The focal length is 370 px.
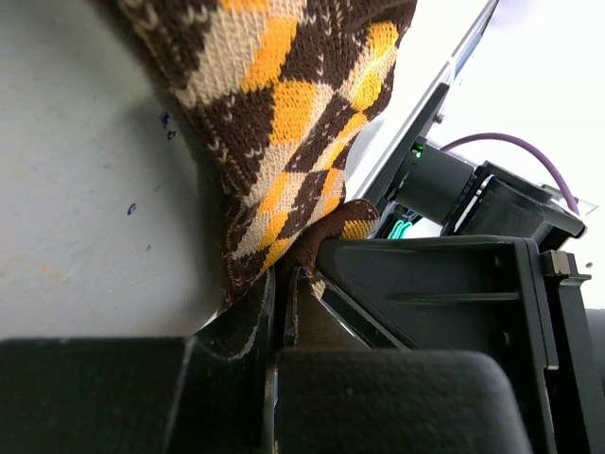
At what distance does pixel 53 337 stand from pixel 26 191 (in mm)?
31

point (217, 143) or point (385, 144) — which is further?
point (385, 144)

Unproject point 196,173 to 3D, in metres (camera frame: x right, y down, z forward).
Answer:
(-0.022, -0.012, 0.078)

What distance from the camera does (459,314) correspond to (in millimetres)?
146

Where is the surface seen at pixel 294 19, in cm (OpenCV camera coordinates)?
(-0.1, -3.5, 6.1)

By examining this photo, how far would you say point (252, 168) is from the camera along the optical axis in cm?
7.8

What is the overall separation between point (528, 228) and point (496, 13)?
391 mm

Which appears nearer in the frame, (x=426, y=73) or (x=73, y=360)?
(x=73, y=360)

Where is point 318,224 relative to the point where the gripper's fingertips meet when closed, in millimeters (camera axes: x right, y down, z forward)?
(13, -20, 5)

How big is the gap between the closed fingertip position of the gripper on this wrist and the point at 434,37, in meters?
0.194

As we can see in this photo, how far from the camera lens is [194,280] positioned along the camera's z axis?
0.342ft

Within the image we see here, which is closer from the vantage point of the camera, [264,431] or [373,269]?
[264,431]

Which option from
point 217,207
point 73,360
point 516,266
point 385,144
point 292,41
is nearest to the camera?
point 73,360

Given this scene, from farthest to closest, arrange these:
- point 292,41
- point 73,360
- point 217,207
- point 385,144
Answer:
1. point 385,144
2. point 217,207
3. point 292,41
4. point 73,360

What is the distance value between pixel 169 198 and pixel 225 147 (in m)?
0.016

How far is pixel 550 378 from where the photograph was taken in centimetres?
13.5

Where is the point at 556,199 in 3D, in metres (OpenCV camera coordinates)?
(0.209, -0.025, 0.300)

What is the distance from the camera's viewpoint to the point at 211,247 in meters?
0.103

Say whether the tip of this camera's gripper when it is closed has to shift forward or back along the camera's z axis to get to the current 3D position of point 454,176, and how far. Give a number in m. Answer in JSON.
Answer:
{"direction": "forward", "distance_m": 0.177}

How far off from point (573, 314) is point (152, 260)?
0.147 m

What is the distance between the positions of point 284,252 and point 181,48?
3.54 inches

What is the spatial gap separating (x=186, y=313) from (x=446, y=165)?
286mm

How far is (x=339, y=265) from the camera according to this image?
14.9cm

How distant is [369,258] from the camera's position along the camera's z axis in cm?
15.0

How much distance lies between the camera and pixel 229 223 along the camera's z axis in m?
0.093

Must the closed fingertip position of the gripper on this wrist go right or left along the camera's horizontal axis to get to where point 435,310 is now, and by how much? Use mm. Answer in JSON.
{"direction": "right", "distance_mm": 59}

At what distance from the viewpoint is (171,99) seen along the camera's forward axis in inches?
2.38
